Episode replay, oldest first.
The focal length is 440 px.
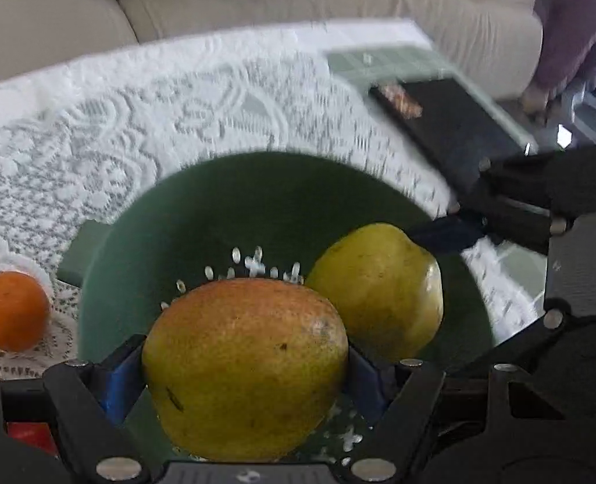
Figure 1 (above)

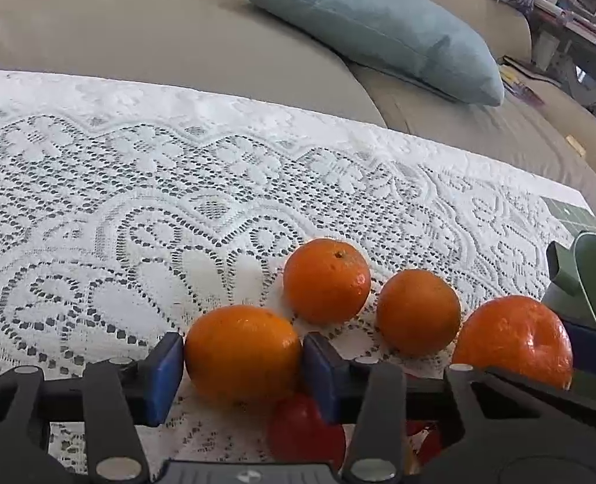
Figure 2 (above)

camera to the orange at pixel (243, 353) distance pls Looks like 0.140 m.
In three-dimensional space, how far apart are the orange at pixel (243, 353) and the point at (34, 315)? That's roughly 0.097 m.
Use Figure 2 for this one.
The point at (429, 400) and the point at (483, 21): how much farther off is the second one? Depth difference is 1.110 m.
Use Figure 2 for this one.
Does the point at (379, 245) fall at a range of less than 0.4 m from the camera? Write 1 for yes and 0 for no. 1
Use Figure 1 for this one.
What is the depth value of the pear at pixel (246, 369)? About 0.110 m from the camera.
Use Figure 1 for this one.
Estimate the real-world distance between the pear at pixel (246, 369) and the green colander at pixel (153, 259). The distance is about 0.127 m.
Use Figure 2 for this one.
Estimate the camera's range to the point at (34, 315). Roughly 0.161 m.
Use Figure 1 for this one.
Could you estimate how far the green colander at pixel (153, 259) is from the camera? I'd estimate 0.217 m.
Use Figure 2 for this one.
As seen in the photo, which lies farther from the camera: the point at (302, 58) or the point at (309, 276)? The point at (302, 58) is farther.
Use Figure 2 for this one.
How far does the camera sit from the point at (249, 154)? Around 0.320 m.
